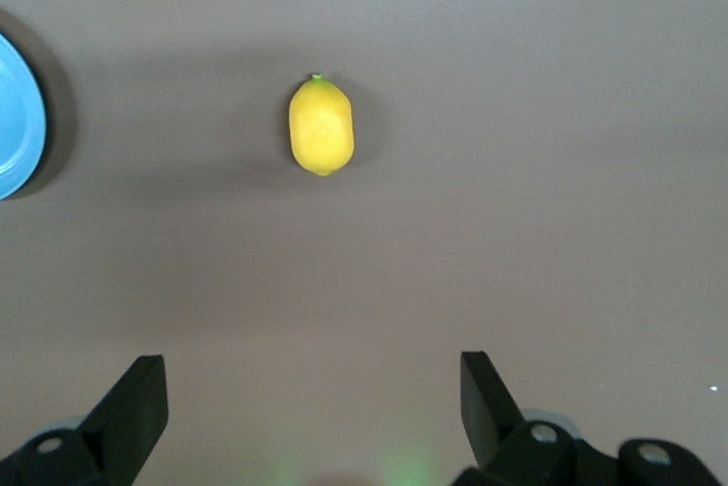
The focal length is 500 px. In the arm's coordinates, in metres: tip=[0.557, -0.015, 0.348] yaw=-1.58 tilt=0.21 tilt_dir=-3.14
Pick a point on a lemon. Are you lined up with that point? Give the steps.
Lemon: pixel (320, 106)
Where the gripper would land: (330, 140)
Offset right in the image ≈ -0.008 m
Offset up in the image ≈ 0.028 m
Image right, in the arm's axes = (cos(yaw), sin(yaw)) = (cos(-1.58), sin(-1.58)) = (-0.009, -1.000)
Image up, in the arm's axes = (-sin(yaw), cos(yaw)) = (1.000, -0.009)
Move = offset right * image right + offset up * image up = -0.008 * (-0.009, -1.000) + 0.028 * (1.000, -0.009) = (0.028, 0.008) m
New position = tip + move = (0.557, -0.015) + (0.028, 0.008) = (0.585, -0.007) m
Distance to move = sqrt(0.028^2 + 0.008^2) = 0.029 m
Lined up (within 0.02 m)? 0.029 >= 0.02, so no
